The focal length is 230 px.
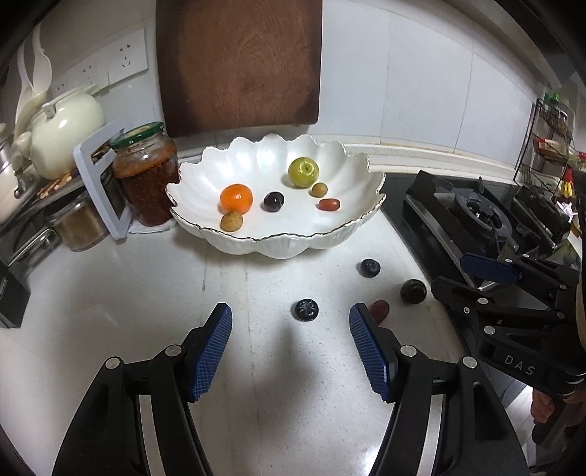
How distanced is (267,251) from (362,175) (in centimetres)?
19.6

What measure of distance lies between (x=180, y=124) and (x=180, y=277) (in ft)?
0.86

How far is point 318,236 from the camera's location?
197mm

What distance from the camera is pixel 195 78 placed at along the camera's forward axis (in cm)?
25.9

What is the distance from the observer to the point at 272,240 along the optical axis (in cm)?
18.3

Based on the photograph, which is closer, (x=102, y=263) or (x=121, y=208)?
(x=102, y=263)

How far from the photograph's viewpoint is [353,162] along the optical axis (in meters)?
0.33

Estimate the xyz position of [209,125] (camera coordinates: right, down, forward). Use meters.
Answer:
(-0.137, -0.208, 0.323)

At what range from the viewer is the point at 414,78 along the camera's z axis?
314mm

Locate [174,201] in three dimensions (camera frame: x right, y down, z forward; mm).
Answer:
(-139, -56, 239)

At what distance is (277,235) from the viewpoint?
178 millimetres

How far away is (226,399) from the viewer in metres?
0.15

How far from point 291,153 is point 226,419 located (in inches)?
15.69

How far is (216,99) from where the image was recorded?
0.960ft

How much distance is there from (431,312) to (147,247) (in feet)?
1.21

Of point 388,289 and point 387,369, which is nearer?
point 387,369

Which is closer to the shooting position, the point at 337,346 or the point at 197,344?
the point at 197,344

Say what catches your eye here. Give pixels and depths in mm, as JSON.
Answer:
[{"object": "green lid", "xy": [139, 135], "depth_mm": 209}]
